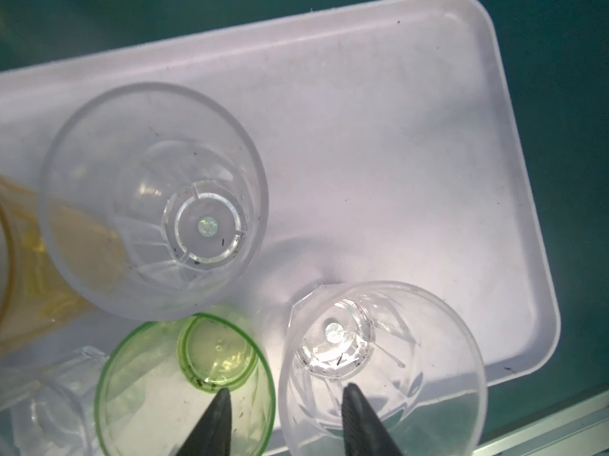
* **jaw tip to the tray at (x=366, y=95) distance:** 7.6 inches
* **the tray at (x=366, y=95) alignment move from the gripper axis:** right 2.5 inches; up 3.8 inches
